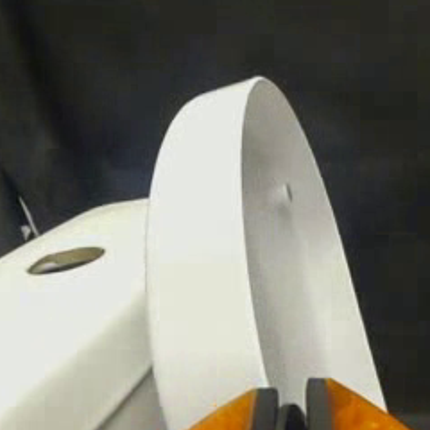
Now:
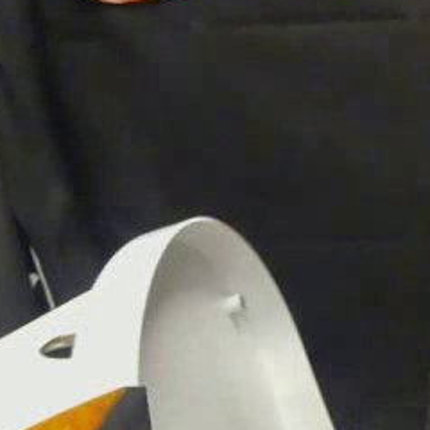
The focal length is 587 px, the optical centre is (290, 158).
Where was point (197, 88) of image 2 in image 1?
[178, 18]
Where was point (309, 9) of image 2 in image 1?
out of view
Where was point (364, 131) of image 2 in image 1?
[352, 48]
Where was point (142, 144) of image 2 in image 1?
[126, 80]
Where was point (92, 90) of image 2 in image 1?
[70, 31]
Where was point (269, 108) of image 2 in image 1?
[253, 31]
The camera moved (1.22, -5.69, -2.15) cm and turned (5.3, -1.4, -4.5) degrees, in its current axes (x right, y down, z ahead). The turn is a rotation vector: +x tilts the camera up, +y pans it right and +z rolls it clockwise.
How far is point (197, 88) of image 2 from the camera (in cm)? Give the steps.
Match in image 1: (178, 18)
Lens distortion: too large to triangulate
Estimated depth: about 98.9 cm
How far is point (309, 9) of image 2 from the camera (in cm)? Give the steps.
Match in image 1: out of view, so can't triangulate
Estimated depth: about 93.5 cm
